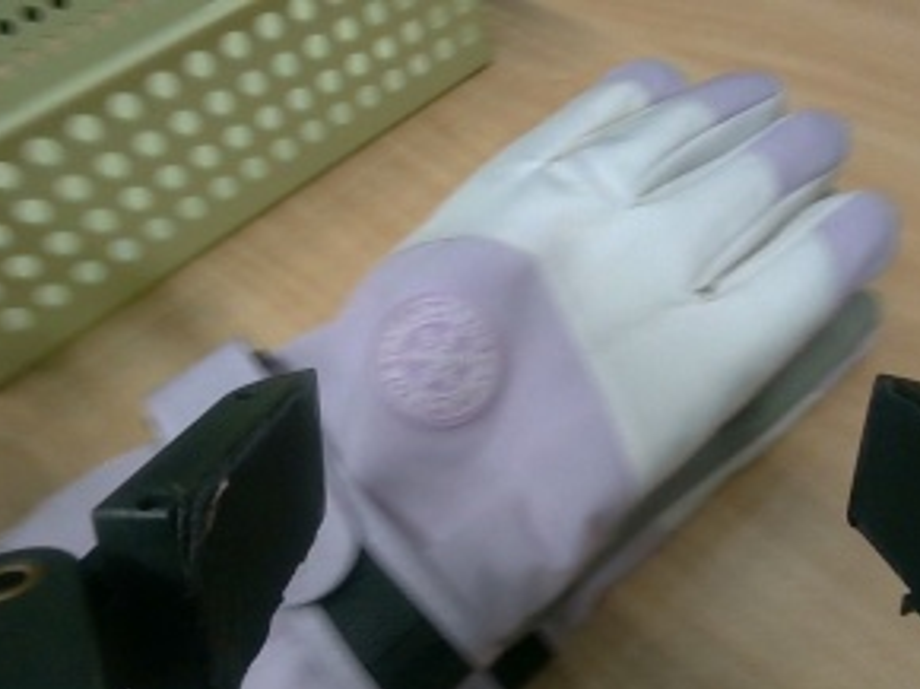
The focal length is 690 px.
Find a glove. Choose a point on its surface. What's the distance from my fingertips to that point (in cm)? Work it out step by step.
Where the fingertips would meet: at (573, 420), depth ≈ 11.2 cm
Glove: at (601, 325), depth ≈ 15.7 cm
Forward = object depth − fingertip depth = 15.7 − 11.2 = 4.5 cm
Right of the fingertips ≈ 1.0 cm
Down from the fingertips ≈ -1.9 cm
Distance = √(forward² + right² + down²) = √(4.5² + 1.0² + (-1.9)²) = 5.0 cm
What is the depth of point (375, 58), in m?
0.294
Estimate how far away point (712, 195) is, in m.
0.168
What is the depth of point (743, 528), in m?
0.195
